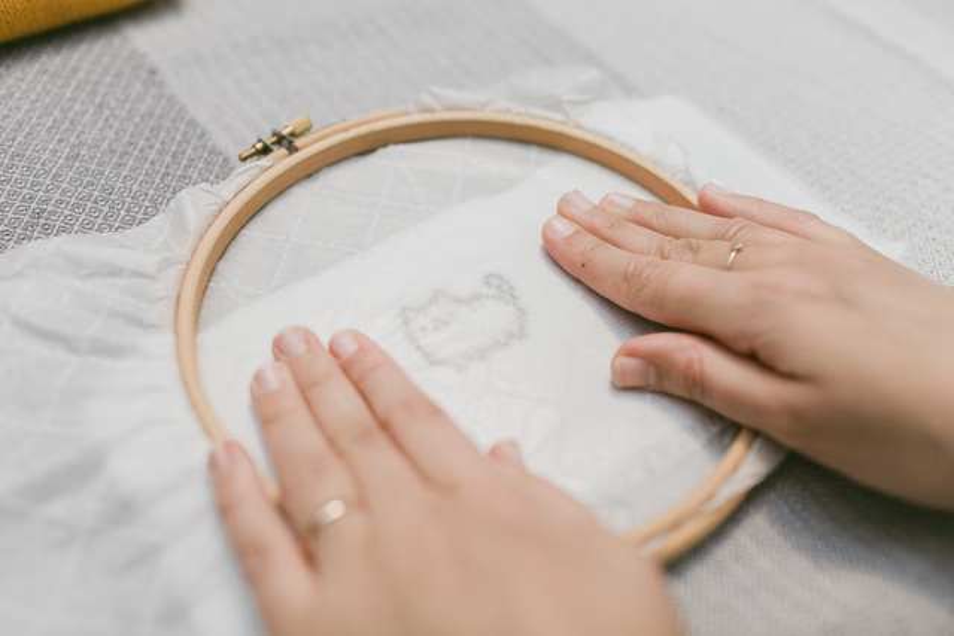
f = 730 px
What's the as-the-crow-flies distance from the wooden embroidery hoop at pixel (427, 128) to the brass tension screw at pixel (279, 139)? approximately 56mm
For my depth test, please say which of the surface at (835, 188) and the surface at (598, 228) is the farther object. the surface at (835, 188)
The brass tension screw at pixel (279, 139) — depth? approximately 261mm
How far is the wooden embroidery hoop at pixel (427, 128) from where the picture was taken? approximately 281mm
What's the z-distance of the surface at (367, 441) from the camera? approximately 193mm
